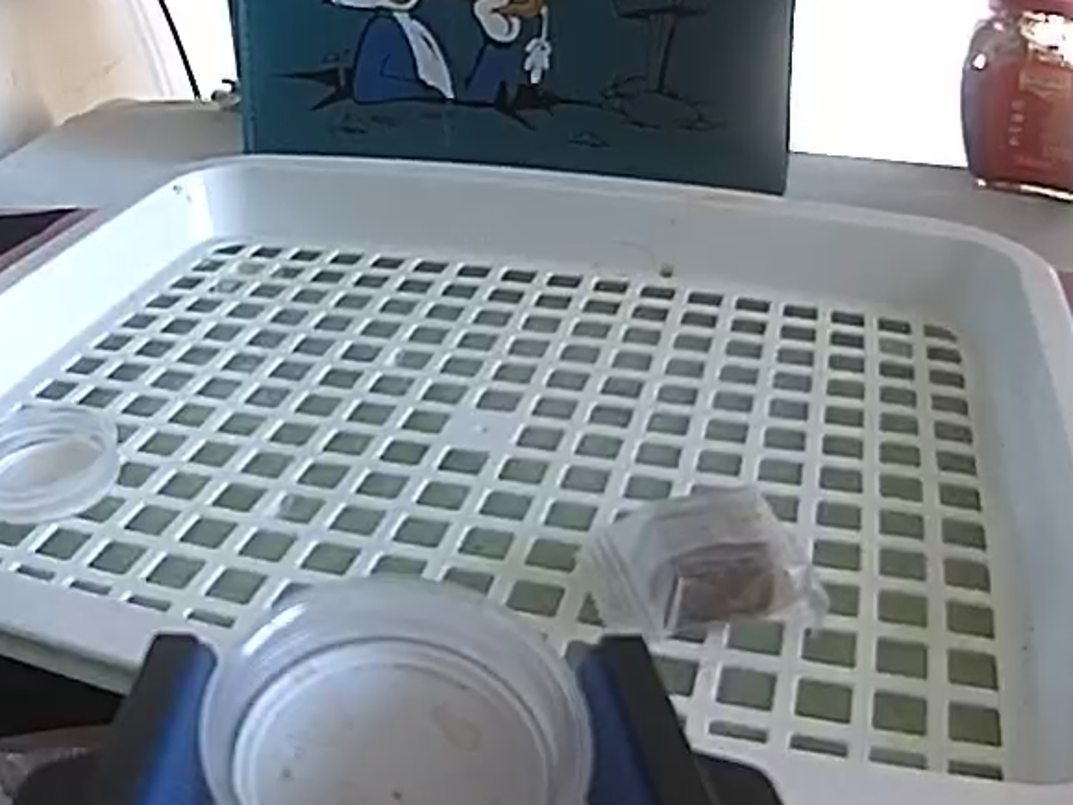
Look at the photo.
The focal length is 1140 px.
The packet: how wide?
30 millimeters
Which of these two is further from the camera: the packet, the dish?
The dish
